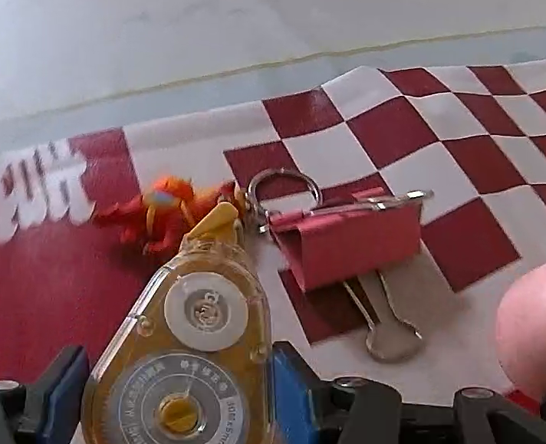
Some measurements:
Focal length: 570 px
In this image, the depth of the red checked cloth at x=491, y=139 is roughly 251 millimeters.
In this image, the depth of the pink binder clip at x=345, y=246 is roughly 192 millimeters.
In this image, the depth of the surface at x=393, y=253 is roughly 201 millimeters.
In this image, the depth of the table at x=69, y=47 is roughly 287 millimeters.
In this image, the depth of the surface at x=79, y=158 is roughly 230 millimeters.
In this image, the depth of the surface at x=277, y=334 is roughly 188 millimeters.
